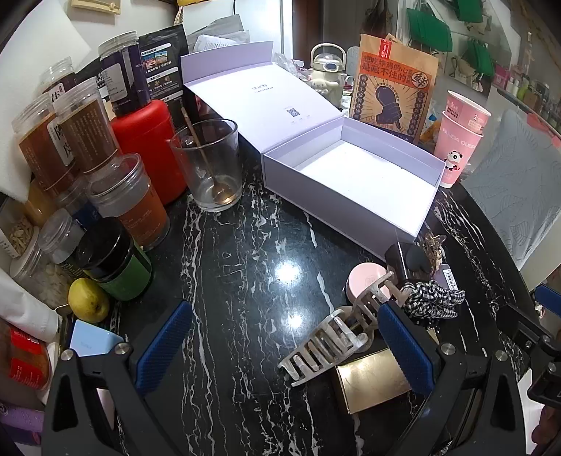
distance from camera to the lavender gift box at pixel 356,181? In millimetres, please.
342mm
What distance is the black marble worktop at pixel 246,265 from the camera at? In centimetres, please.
25.2cm
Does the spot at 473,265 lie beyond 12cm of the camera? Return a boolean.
True
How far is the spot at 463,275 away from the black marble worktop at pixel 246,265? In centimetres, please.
29.1cm
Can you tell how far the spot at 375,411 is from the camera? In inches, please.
5.6in
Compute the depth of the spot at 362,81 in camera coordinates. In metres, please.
0.334m
